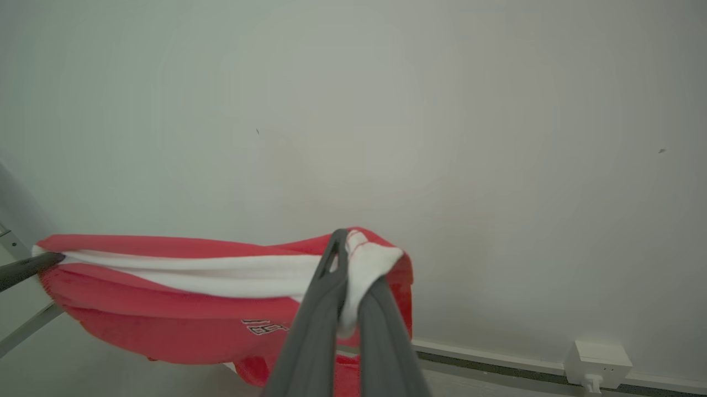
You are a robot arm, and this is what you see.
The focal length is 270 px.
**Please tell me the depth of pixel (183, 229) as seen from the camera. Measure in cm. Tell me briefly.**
Somewhere near 60.3 centimeters.

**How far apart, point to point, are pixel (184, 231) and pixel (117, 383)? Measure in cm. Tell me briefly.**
roughly 30.9 centimeters

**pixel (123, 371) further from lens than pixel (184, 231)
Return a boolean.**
false

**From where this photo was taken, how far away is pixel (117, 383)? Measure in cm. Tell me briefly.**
36.6 centimeters from the camera.

